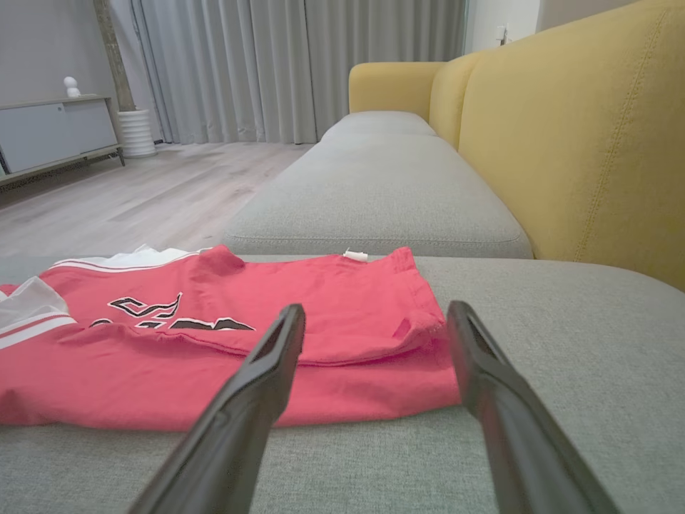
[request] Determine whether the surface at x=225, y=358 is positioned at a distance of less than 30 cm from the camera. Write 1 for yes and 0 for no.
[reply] 1
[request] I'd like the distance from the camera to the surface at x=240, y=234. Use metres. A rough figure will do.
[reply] 0.61
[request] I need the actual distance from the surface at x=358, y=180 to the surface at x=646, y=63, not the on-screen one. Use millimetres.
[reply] 498
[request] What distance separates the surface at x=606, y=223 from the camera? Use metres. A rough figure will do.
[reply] 0.48
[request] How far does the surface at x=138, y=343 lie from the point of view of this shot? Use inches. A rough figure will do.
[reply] 10
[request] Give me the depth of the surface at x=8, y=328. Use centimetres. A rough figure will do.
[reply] 26
